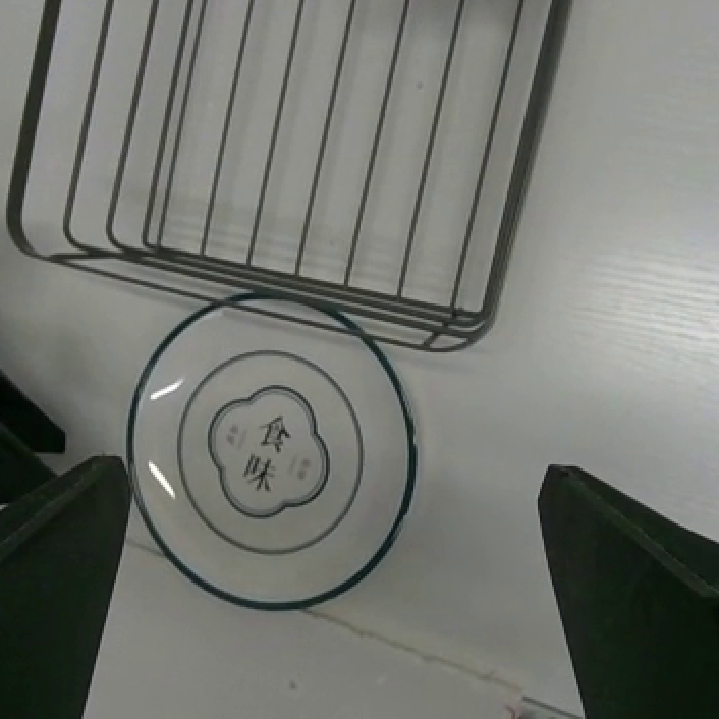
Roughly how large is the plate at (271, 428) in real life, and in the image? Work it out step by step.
True size ≈ 17.8 cm
Edge pixels: (241, 603), (301, 305)
Size in the image = √((301 − 241)² + (603 − 305)²) = 304 px
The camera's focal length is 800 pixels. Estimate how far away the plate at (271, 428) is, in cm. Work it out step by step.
Depth = focal length × true size ÷ size in the image = 800 × 17.8 ÷ 304 = 46.8 cm
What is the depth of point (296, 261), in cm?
46.2
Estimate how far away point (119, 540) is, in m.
0.14
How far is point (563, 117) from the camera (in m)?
0.41
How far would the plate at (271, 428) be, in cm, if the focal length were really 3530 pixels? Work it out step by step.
Depth = focal length × true size ÷ size in the image = 3530 × 17.8 ÷ 304 = 206.7 cm
